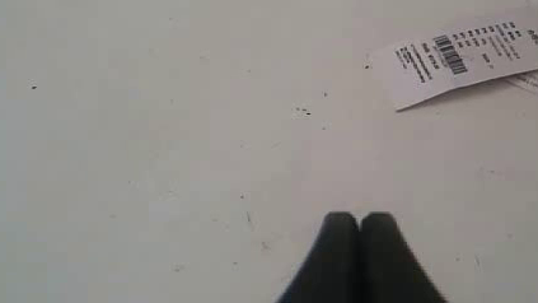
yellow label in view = No.
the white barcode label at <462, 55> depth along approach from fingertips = 236 mm.
